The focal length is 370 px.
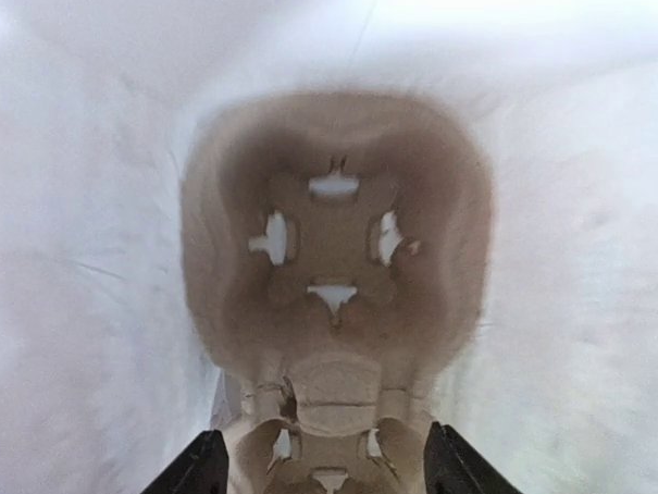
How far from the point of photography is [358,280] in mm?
171

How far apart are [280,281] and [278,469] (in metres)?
0.11

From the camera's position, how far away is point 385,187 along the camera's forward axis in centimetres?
16.5

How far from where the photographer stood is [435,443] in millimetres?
81

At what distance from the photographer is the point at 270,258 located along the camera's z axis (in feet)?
0.55

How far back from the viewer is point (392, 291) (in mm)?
172

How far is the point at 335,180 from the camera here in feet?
0.54

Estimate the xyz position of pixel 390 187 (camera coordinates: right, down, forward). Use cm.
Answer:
(2.8, -2.7, 16.5)

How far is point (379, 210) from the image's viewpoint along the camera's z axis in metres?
0.17

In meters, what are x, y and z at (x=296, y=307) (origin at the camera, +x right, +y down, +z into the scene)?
(-0.015, 0.028, 0.170)

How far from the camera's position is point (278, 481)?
18.3 cm

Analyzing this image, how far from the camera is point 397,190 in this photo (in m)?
0.17

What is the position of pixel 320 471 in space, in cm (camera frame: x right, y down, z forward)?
(-0.4, 12.7, 18.6)
